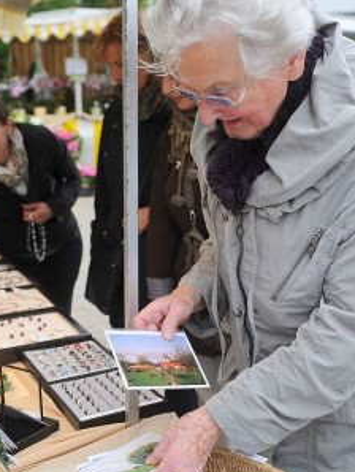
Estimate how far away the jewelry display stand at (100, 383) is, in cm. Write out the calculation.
Edges: (24, 352), (164, 410)
True size ~ 39.8 cm
Size in pixels = sqrt((164 - 24)**2 + (410 - 352)**2) = 152 px
Focal length ~ 670 px
Depth = focal length * true size / size in pixels = 670 * 39.8 / 152 = 175.4 cm
